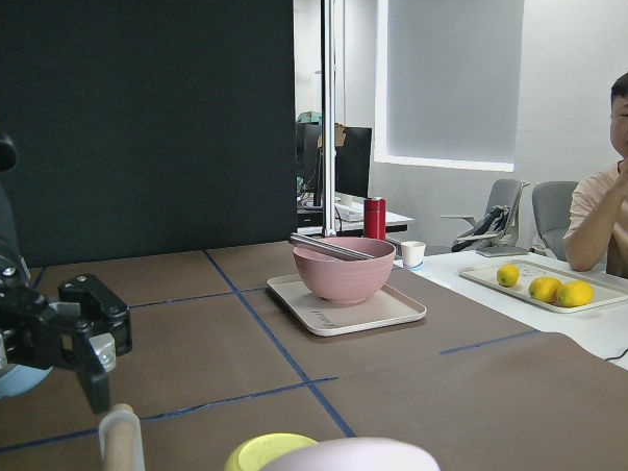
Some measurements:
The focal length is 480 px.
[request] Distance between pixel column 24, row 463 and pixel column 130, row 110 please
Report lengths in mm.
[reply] Roughly 965mm.
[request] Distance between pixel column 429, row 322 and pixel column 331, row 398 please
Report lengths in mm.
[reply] Roughly 290mm.
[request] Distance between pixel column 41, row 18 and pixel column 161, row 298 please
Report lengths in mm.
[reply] Roughly 752mm.
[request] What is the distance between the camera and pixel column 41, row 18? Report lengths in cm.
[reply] Roughly 113.7cm.
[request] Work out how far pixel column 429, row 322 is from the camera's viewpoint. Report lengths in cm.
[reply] Roughly 81.9cm.
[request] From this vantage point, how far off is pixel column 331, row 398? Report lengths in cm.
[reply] Roughly 59.3cm.
